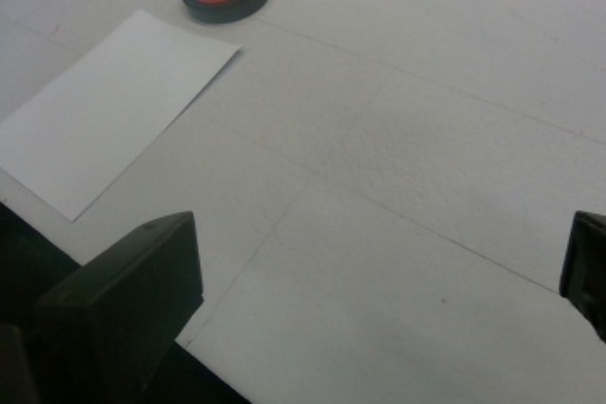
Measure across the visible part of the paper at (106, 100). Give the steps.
Physical size ≈ 15.0 cm
Edge pixels: (23, 184), (179, 28)
Size in pixels = √((179 - 23)² + (184 - 28)²) = 221 px
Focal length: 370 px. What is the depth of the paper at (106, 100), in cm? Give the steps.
Depth = focal length · physical size / size in pixels = 370 · 15.0 / 221 = 25.1 cm
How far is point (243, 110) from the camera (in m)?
0.232
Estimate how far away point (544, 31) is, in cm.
24.2
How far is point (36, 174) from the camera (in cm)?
22.2
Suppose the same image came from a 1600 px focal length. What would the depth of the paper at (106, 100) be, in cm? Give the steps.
Depth = focal length · physical size / size in pixels = 1600 · 15.0 / 221 = 108.6 cm
